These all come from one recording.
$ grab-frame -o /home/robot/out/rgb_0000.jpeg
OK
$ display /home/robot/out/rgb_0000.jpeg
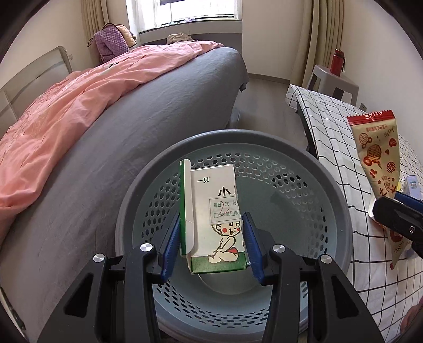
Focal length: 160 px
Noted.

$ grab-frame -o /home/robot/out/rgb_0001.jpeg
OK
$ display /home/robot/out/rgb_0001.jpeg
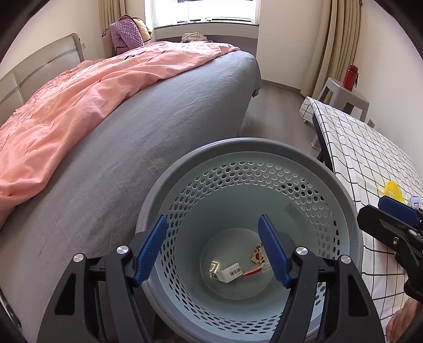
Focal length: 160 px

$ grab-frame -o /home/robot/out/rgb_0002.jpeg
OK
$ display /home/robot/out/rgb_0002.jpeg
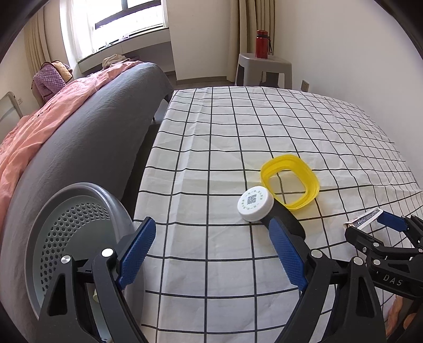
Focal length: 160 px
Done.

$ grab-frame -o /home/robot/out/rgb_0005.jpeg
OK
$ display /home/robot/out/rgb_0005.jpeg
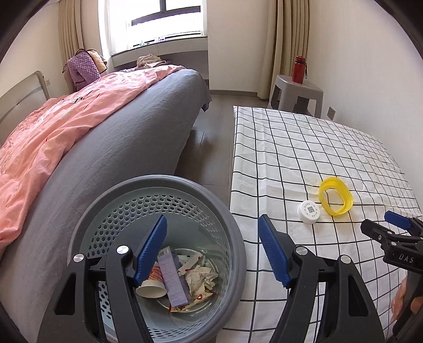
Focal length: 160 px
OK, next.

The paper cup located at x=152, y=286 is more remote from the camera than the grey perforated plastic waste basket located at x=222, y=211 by 7.5 cm.
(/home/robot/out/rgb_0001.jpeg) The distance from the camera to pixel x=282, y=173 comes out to 24.4 cm.
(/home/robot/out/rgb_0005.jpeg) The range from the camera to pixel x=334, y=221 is 21.1 cm.
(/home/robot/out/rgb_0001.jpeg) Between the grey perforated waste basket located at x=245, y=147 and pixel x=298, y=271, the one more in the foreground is pixel x=298, y=271.
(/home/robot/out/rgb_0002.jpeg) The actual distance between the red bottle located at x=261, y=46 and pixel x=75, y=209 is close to 106.9 cm.
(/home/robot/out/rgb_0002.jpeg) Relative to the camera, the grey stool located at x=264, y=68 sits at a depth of 70.1 cm.
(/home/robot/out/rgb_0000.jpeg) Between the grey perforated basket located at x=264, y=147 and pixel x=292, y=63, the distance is 186.8 cm.
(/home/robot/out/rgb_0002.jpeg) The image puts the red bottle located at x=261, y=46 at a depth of 65.8 cm.
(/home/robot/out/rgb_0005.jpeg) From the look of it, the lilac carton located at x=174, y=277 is 31.3 cm from the camera.
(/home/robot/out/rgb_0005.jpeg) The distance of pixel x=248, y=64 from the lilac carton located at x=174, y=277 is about 196.6 cm.
